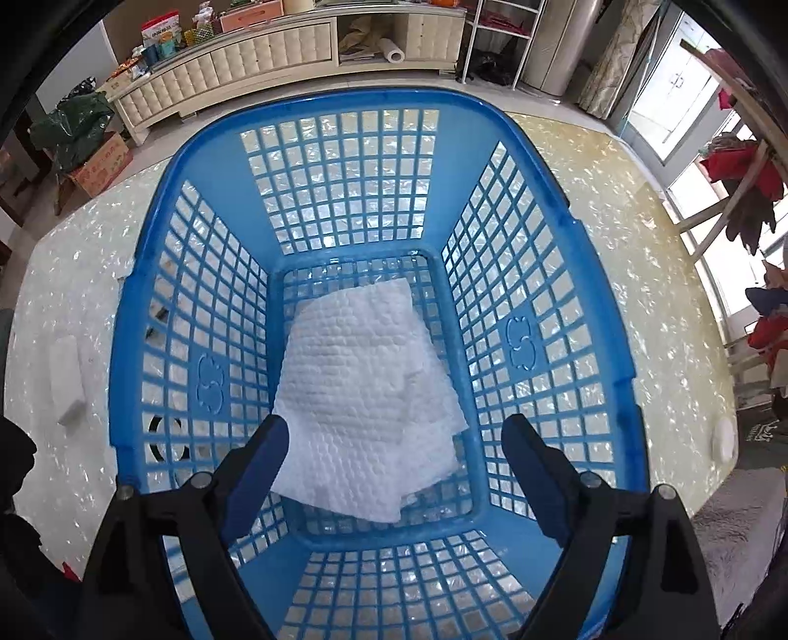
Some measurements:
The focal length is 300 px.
1. Measured side to side, is the white quilted cloth larger than 250 millimeters? Reply YES or NO.
NO.
2. If I'm looking through this camera, how far away is the blue basket?
Approximately 95 millimeters.
3. From this vantage point, how far off is the white quilted cloth?
Approximately 143 millimeters.
4. In the actual world, the white quilted cloth near (369, 389) is how far from the blue basket near (163, 207)?
Approximately 131 millimeters.
